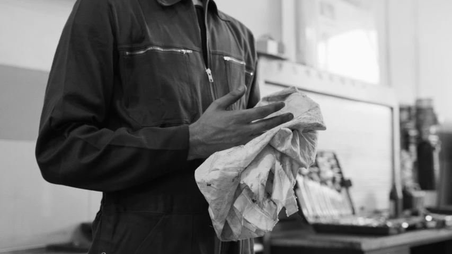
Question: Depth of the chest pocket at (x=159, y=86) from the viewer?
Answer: 145cm

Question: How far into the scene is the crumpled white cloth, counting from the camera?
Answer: 130cm

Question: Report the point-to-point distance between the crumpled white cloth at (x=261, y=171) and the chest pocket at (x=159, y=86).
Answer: 30cm

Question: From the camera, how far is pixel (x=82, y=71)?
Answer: 138cm

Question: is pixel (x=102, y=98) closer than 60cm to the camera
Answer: No

